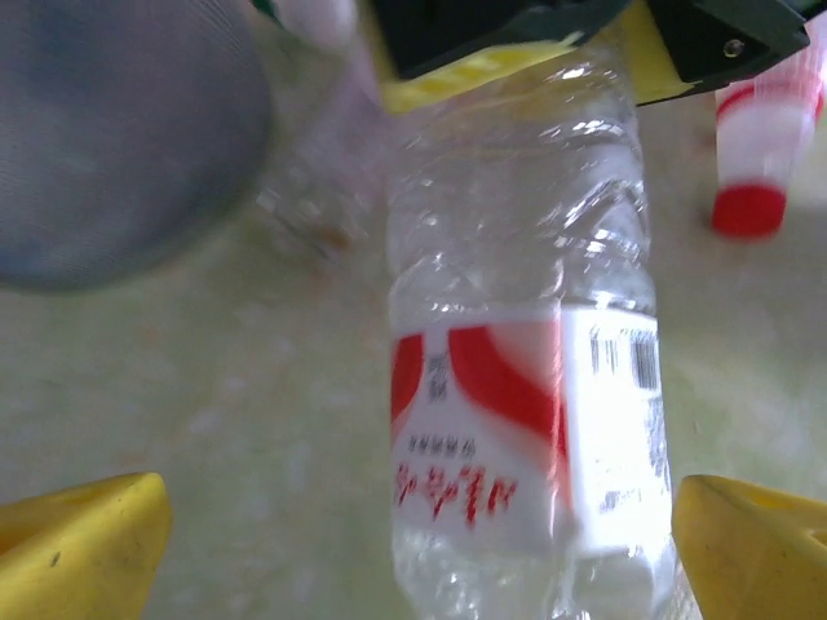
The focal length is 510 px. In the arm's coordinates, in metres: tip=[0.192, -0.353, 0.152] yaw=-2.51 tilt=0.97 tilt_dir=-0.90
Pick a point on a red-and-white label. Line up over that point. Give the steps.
Red-and-white label: pixel (507, 464)
Going straight down, the gripper lands at: (424, 482)
Error right in the picture ≈ 0.018 m
Error up in the picture ≈ 0.002 m
Picture right, in the arm's axes = (cos(yaw), sin(yaw)) = (cos(-2.51), sin(-2.51)) = (-0.807, -0.590)
Picture up, in the arm's axes = (-sin(yaw), cos(yaw)) = (0.590, -0.807)
Move = error right · picture right + error up · picture up = 0.018 · (-0.807, -0.590) + 0.002 · (0.590, -0.807) = (-0.013, -0.012) m
Target = tip + move = (0.192, -0.353) + (-0.013, -0.012) = (0.179, -0.365) m
Distance to move = √((-0.013)² + (-0.012)²) = 0.018 m
Lined up before moving (within 0.02 m)? 0.018 < 0.02, so yes
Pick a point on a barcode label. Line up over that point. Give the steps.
Barcode label: pixel (627, 355)
Going straight down, the gripper lands at: (424, 482)
Error right in the picture ≈ 0.045 m
Error up in the picture ≈ 0.024 m
Picture right, in the arm's axes = (cos(yaw), sin(yaw)) = (cos(-2.51), sin(-2.51)) = (-0.807, -0.590)
Picture up, in the arm's axes = (-sin(yaw), cos(yaw)) = (0.590, -0.807)
Move = error right · picture right + error up · picture up = 0.045 · (-0.807, -0.590) + 0.024 · (0.590, -0.807) = (-0.022, -0.046) m
Target = tip + move = (0.192, -0.353) + (-0.022, -0.046) = (0.170, -0.399) m
Distance to move = √((-0.022)² + (-0.046)²) = 0.051 m
Lined up before moving (within 0.02 m)? 0.051 ≥ 0.02, so no
